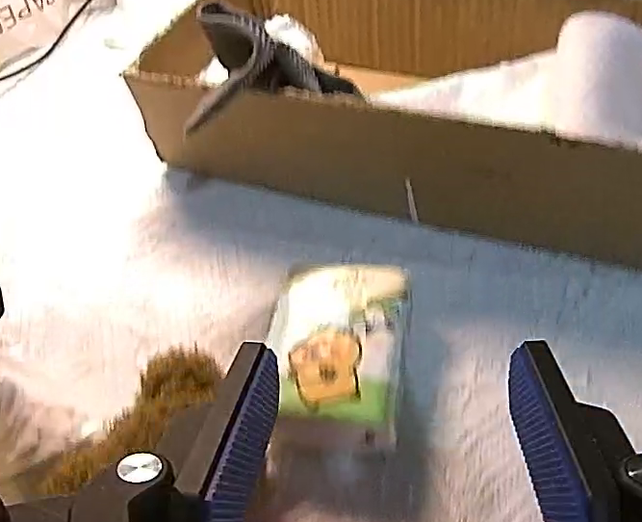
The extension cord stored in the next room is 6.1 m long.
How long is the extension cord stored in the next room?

6.1 m

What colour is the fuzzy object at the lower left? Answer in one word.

Brown

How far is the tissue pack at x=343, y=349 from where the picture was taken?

about 191mm

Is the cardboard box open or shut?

Open at the top

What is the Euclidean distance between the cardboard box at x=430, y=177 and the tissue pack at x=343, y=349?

about 81mm

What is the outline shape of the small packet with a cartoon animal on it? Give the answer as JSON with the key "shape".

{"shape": "rectangle"}

